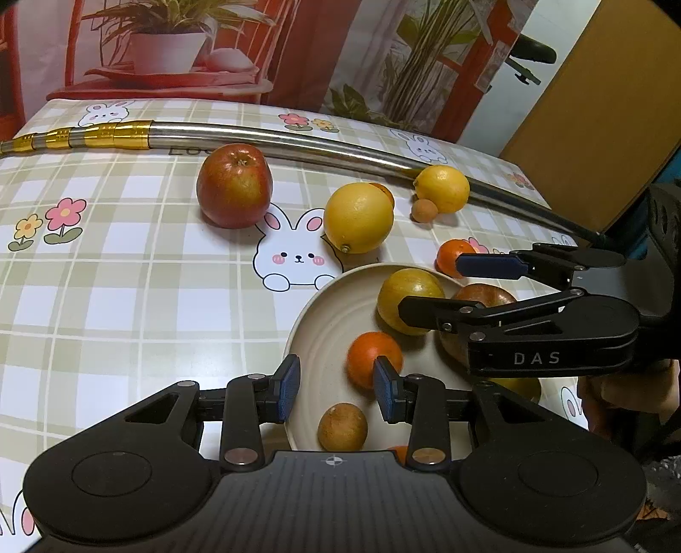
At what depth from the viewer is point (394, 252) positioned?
28.2cm

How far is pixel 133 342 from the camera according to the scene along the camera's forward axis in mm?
164

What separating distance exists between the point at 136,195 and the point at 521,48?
102.3cm

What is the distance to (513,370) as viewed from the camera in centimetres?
11.5

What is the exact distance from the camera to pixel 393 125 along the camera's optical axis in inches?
25.94

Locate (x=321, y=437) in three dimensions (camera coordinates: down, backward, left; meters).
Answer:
(0.079, -0.156, 0.007)

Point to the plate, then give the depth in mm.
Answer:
[323, 314], 201 mm

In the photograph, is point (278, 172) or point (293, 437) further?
point (278, 172)

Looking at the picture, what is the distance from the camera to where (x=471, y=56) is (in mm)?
526

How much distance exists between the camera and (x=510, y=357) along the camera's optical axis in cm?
11.4

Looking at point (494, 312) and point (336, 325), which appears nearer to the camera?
point (494, 312)

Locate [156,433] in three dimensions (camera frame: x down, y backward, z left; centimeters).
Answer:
(3.5, -6.1, 4.2)

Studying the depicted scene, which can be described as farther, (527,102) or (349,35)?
(527,102)

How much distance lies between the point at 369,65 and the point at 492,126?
781 millimetres

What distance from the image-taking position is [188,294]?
196 mm

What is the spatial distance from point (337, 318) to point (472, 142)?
3.924ft

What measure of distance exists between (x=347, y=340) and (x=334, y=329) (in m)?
0.01

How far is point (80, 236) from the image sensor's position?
186 millimetres
